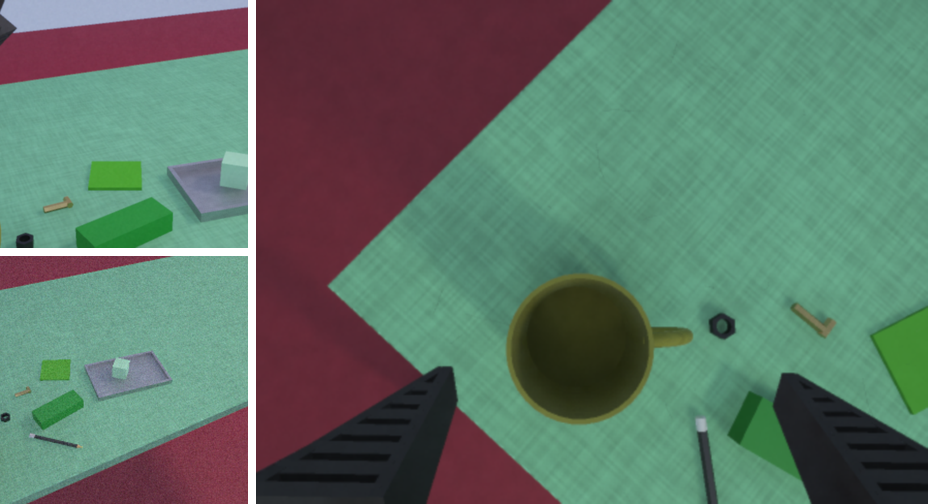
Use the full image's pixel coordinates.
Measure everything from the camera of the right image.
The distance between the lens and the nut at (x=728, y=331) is 371mm.
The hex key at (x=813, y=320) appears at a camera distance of 375mm.
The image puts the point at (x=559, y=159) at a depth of 388mm.
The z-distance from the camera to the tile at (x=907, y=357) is 379mm.
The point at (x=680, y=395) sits 368mm from the camera.
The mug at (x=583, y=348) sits 364mm from the camera.
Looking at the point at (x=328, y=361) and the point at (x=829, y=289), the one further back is the point at (x=328, y=361).
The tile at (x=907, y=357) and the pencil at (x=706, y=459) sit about 199mm from each other.
